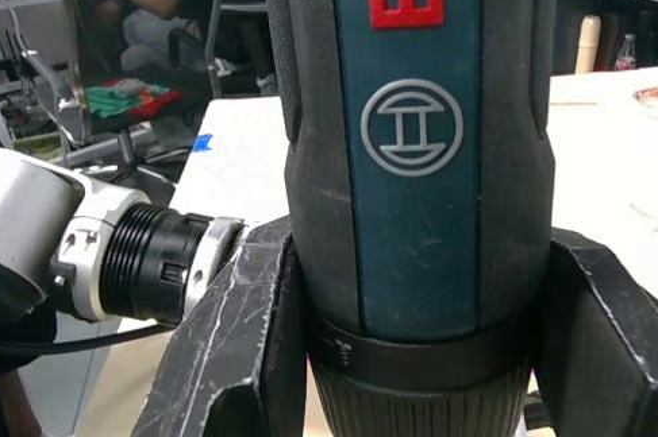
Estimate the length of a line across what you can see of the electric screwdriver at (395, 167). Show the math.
Physical size ≈ 3.5 cm
Endpoints: (287, 167), (553, 167)
Apparent size = 553 - 287 = 266 px
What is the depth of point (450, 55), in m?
0.060
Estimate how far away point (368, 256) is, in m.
0.067
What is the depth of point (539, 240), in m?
0.072
